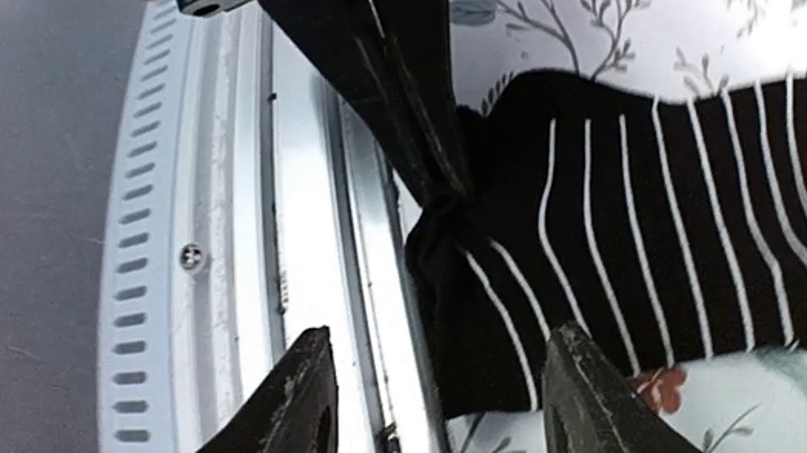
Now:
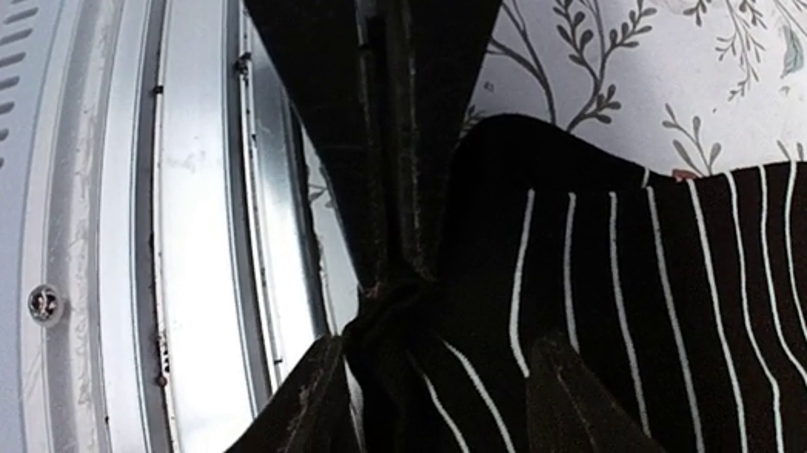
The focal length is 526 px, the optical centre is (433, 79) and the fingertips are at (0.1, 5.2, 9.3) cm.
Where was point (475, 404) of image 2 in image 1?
[511, 283]
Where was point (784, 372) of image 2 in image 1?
[789, 256]
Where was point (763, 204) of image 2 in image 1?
[761, 116]
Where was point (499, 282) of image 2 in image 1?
[530, 192]
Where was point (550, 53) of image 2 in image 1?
[574, 21]
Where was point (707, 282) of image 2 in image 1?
[706, 182]
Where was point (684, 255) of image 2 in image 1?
[685, 161]
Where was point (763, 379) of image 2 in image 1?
[763, 262]
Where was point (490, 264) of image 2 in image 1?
[522, 178]
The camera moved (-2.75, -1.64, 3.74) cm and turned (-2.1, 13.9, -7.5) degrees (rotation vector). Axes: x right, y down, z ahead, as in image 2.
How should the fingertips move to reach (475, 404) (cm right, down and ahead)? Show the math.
In image 1: (511, 283)
Lens distortion: too large to triangulate
Estimated depth ≈ 9.6 cm
Right of the camera ≈ 0.9 cm
Down from the camera ≈ 6.8 cm
From the fingertips = (right, down, depth) - fingertips = (0.9, 6.8, 9.6) - (0.1, 5.2, 9.3) = (0.8, 1.6, 0.3) cm
Between the fingers? maybe
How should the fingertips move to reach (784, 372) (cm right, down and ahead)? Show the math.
In image 1: (789, 256)
Lens distortion: too large to triangulate
Estimated depth ≈ 9.6 cm
Right of the camera ≈ 8.7 cm
Down from the camera ≈ 7.2 cm
From the fingertips = (right, down, depth) - fingertips = (8.7, 7.2, 9.6) - (0.1, 5.2, 9.3) = (8.6, 2.0, 0.3) cm
Between the fingers? no
